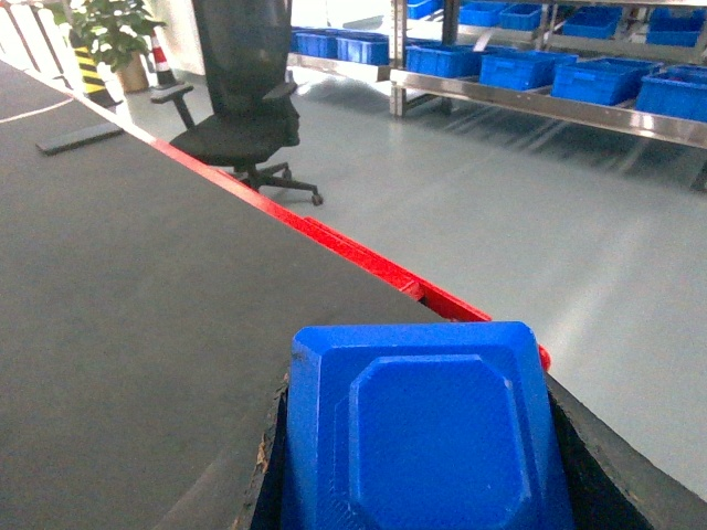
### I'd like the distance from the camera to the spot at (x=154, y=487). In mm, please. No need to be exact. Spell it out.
Three hundred sixty-one millimetres.

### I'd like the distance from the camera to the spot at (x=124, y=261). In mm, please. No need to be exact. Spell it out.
Six hundred twenty-eight millimetres.

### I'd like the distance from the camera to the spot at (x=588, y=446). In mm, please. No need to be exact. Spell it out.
Seventy-one millimetres.

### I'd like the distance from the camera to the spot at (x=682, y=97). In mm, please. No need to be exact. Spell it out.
Two thousand sixty-one millimetres.

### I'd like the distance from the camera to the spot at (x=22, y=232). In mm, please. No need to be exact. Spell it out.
Seven hundred nine millimetres.

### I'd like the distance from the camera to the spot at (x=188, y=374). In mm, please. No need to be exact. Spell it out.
Four hundred fifty-four millimetres.

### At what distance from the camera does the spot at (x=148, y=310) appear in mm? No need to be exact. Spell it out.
Five hundred thirty-nine millimetres.

